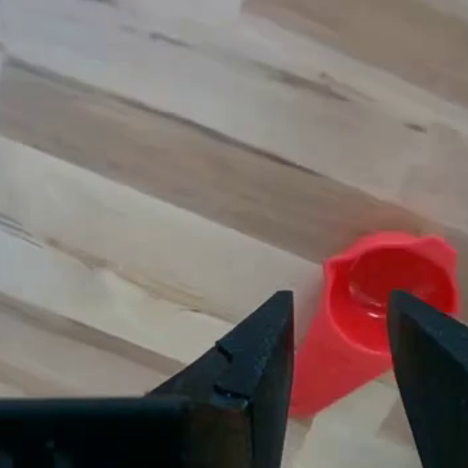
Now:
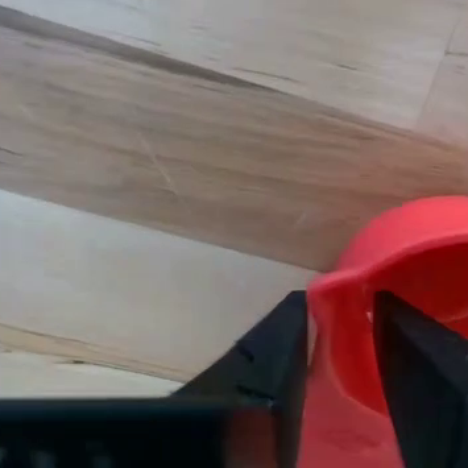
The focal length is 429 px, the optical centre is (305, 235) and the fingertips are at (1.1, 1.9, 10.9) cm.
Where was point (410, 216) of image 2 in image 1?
[372, 238]
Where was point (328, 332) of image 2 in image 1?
[329, 290]
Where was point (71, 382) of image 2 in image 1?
[187, 323]
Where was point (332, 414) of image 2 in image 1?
[328, 339]
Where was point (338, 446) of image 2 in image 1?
[329, 361]
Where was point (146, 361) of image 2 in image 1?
[232, 314]
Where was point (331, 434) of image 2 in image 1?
[327, 351]
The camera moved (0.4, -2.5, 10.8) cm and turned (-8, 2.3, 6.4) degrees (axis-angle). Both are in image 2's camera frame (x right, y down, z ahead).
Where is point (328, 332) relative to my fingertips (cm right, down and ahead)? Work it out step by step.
In image 1: (329, 290)
Lens distortion: small
Corrected for the turn = (329, 290) rotated by (8, -2.3, -6.4) degrees = (314, 228)
Parallax in y = 228 - 332 = -104 px
Pixels from centre = 228 - 235 = -7 px
Depth = (focal length * move down - pixels from centre * move ahead) / parallax = (429 * (-2.5) - (-7) * 10.8) / (-104) = (-1072.5 - (-75.6)) / (-104) = -996.9 / (-104) = 9.6 cm
Right of the camera = (x - centre x) * depth / focal length = (328 - 305) * 9.6 / 429 = 0.5 cm
Down from the camera = (y - centre y) * depth / focal length = (332 - 235) * 9.6 / 429 = 2.2 cm
From the fingertips = (right, down, depth) - fingertips = (0.5, 2.2, 9.6) - (1.1, 1.9, 10.9) = (-0.6, 0.3, -1.3) cm
Would the fingertips close on that exact spot? yes
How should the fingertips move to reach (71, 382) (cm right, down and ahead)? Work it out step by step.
In image 1: (187, 323)
Lens distortion: small
Corrected for the turn = (187, 323) rotated by (8, -2.3, -6.4) degrees = (178, 276)
Parallax in x = 178 - 71 = 107 px
Pixels from centre = 178 - 305 = -127 px
Depth = (focal length * move right - pixels from centre * move ahead) / parallax = (429 * 0.4 - (-127) * 10.8) / 107 = (171.6 - (-1371.6)) / 107 = 1543.2 / 107 = 14.4 cm
Right of the camera = (x - centre x) * depth / focal length = (71 - 305) * 14.4 / 429 = -7.9 cm
Down from the camera = (y - centre y) * depth / focal length = (382 - 235) * 14.4 / 429 = 4.9 cm
From the fingertips = (right, down, depth) - fingertips = (-7.9, 4.9, 14.4) - (1.1, 1.9, 10.9) = (-9.0, 3.0, 3.5) cm
Would the fingertips close on that exact spot? no
